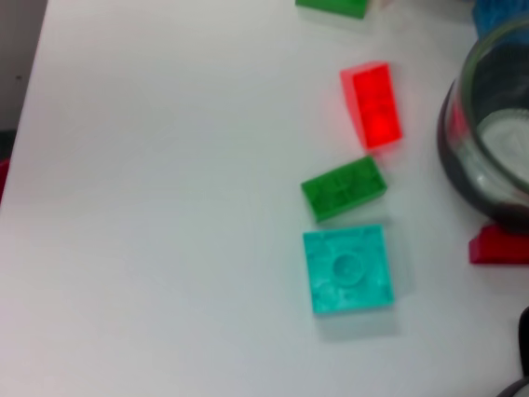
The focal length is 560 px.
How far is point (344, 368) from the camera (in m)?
0.224
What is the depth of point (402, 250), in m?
0.236
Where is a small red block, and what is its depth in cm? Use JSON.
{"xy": [367, 83], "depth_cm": 24.2}
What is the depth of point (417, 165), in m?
0.246
